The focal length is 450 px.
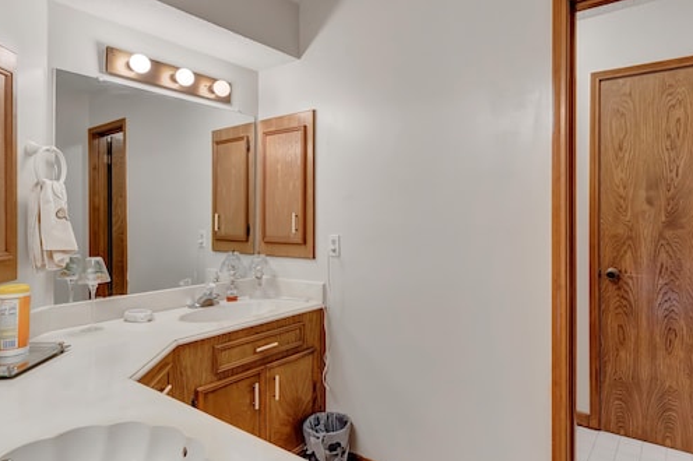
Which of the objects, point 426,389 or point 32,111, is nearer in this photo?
point 32,111

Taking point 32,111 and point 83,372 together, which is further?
point 32,111

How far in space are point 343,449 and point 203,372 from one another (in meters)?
0.83

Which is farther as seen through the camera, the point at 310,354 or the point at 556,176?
the point at 310,354

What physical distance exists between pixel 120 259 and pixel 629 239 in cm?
274

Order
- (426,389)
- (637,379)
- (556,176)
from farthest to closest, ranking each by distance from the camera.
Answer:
(637,379) → (426,389) → (556,176)

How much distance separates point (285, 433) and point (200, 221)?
1235 millimetres

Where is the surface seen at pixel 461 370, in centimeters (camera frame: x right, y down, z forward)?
(51, 61, 197)

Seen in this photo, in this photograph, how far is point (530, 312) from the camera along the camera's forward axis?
177 centimetres

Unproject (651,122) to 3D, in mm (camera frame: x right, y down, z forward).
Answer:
(1735, -615, 2428)

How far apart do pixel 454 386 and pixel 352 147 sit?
1253 millimetres

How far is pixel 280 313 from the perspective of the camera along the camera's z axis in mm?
2223

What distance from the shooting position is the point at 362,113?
2265 mm

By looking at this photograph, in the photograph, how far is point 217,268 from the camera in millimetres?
2613

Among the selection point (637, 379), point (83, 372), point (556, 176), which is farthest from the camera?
point (637, 379)

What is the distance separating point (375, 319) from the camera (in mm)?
2270

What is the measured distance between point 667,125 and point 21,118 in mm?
3091

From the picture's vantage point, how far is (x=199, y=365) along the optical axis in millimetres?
1865

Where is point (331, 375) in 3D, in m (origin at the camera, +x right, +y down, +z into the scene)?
(-0.07, 0.78, 2.47)

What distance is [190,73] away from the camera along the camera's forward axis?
239 centimetres

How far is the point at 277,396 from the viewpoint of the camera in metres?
2.23

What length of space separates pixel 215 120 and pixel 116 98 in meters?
0.57

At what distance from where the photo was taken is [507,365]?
184 centimetres
